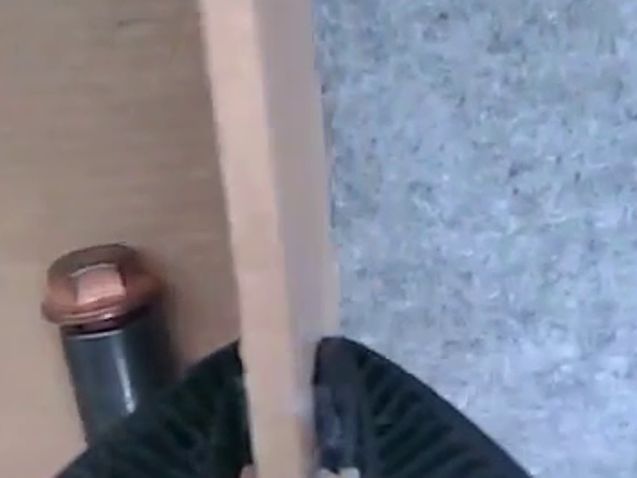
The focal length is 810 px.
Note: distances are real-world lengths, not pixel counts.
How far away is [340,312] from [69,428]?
5.8 centimetres

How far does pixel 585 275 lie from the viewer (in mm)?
155

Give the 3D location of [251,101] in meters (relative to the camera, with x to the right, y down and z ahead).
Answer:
(-0.007, -0.015, 0.088)

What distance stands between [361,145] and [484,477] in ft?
0.255

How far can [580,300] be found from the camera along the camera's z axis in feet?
0.511

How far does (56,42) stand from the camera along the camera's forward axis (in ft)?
0.486

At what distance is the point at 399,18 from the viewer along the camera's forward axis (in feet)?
0.491

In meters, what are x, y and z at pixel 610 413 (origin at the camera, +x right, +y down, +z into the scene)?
(0.059, 0.035, 0.160)

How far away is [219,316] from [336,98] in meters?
0.046

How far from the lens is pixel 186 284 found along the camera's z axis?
152 mm

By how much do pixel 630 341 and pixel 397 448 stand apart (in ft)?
0.252

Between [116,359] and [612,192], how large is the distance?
0.096m

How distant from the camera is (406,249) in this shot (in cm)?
15.9

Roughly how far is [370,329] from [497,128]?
4.7 cm

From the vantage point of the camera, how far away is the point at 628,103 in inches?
5.77

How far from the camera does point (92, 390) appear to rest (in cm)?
15.0

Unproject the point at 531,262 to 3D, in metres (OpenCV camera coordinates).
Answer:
(0.041, 0.005, 0.156)

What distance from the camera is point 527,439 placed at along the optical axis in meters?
0.164
